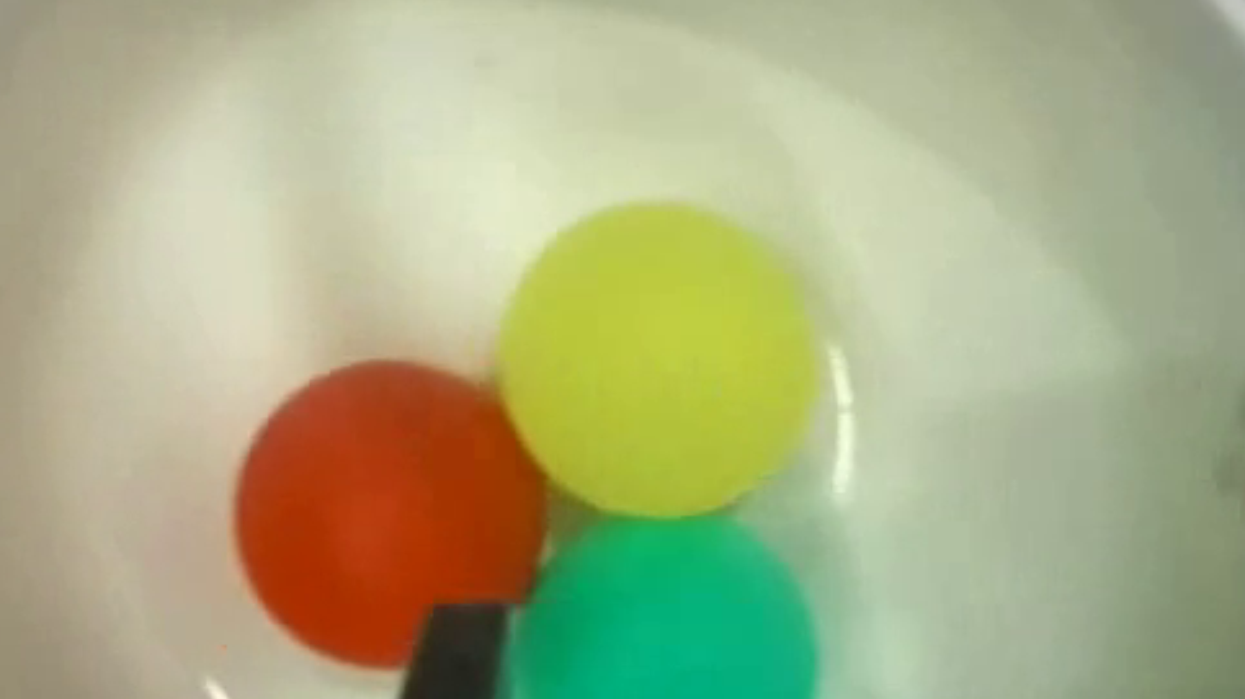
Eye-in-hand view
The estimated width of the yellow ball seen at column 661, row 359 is 4.0 centimetres.
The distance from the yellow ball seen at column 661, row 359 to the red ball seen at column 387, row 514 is 3.8 centimetres.
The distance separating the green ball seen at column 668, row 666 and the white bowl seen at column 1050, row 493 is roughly 5.7 centimetres.
